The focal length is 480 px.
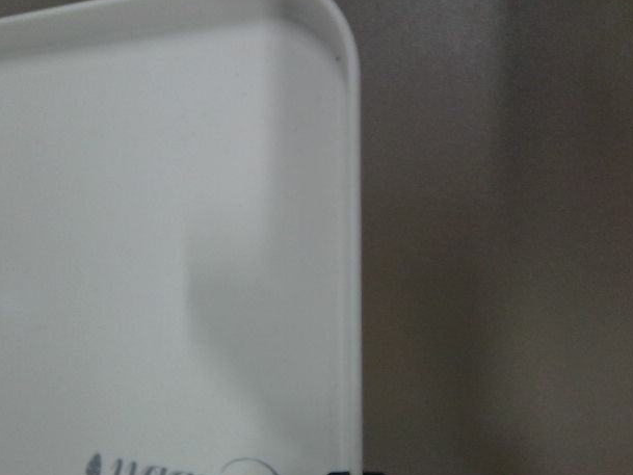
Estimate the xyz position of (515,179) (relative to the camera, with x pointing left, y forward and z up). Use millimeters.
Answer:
(-103, 250, 30)

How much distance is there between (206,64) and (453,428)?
22.3cm

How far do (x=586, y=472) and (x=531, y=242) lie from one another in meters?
0.124

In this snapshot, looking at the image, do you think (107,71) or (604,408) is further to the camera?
(604,408)

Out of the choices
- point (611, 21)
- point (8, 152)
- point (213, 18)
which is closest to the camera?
point (213, 18)

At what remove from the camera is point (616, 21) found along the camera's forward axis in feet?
0.776

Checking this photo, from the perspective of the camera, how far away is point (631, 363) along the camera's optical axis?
244 mm

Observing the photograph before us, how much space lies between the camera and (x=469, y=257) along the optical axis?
25.7cm

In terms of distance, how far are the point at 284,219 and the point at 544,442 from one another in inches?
7.39

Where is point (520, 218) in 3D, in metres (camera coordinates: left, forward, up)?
(-0.106, 0.251, 0.010)

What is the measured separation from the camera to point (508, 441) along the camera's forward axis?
0.847ft

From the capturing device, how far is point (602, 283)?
24.5cm

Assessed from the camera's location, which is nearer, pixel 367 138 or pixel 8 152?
pixel 8 152

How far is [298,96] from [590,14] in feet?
0.544

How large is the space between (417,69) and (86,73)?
162 mm

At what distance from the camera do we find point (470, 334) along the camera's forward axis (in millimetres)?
260

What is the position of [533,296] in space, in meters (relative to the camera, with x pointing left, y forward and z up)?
(-0.114, 0.252, -0.031)

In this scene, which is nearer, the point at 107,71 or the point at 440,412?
the point at 107,71

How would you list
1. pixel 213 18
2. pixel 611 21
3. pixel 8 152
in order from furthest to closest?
pixel 611 21 → pixel 8 152 → pixel 213 18

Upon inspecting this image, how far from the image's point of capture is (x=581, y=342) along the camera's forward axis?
248mm

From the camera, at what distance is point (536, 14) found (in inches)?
9.60

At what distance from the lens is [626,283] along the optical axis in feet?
0.795

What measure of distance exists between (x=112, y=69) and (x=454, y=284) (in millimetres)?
193
